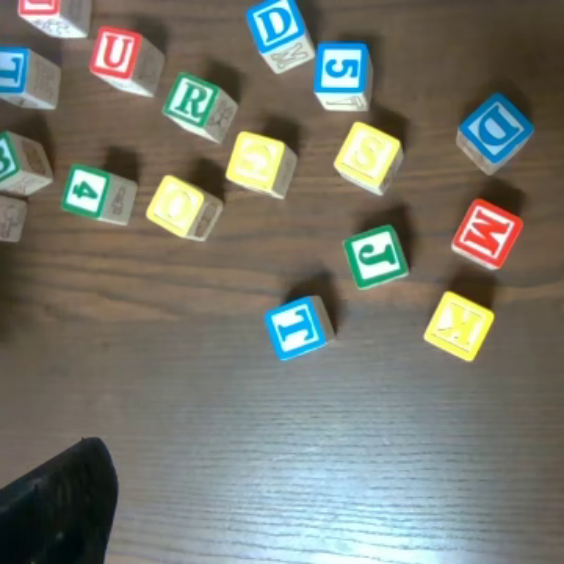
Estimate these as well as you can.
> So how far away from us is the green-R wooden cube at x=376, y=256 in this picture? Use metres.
0.290
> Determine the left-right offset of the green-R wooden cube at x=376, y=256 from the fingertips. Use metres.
0.011 to the right
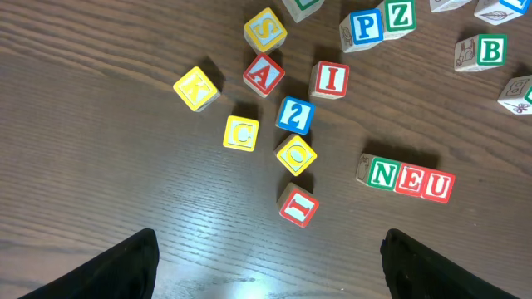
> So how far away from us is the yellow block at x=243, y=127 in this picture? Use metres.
0.252
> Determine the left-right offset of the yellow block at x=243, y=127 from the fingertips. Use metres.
0.023 to the left
